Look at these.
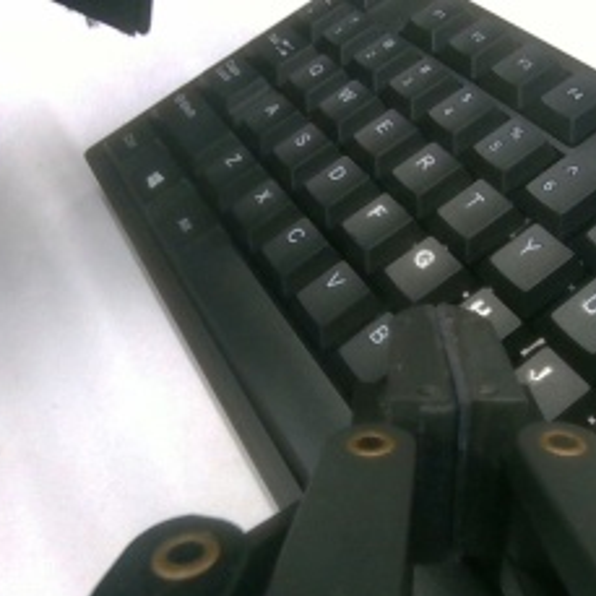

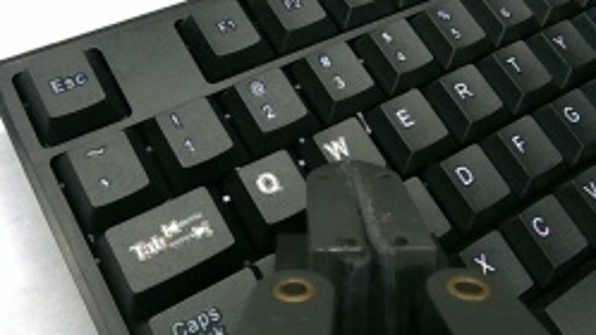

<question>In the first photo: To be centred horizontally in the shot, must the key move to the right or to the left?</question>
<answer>left</answer>
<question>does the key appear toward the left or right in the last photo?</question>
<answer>left</answer>
